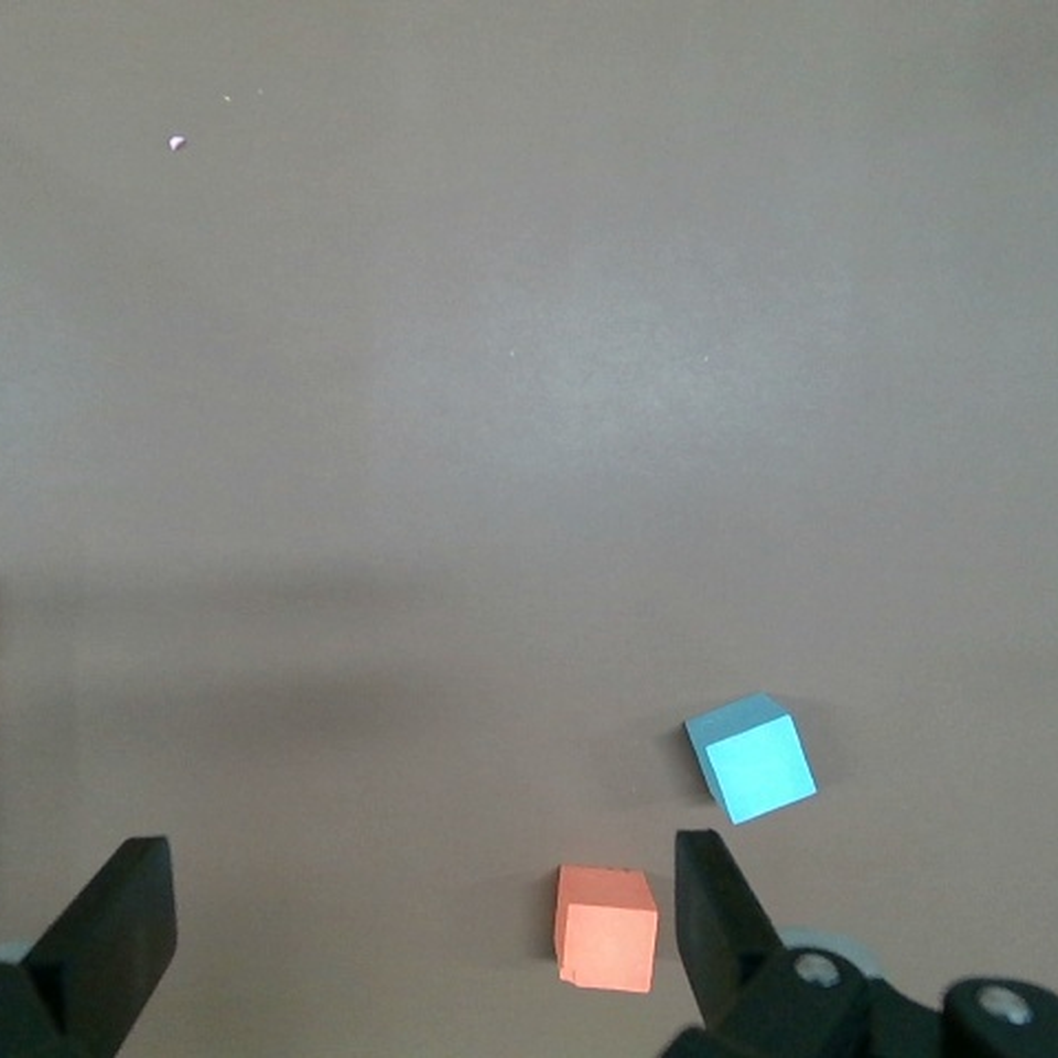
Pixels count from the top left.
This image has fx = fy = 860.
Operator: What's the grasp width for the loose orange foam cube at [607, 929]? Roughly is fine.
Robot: 0.07 metres
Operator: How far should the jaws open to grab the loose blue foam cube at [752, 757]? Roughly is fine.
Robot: 0.07 metres
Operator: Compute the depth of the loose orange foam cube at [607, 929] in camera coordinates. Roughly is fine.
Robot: 0.58 metres
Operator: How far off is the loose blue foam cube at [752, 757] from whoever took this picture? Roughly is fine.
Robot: 0.57 metres
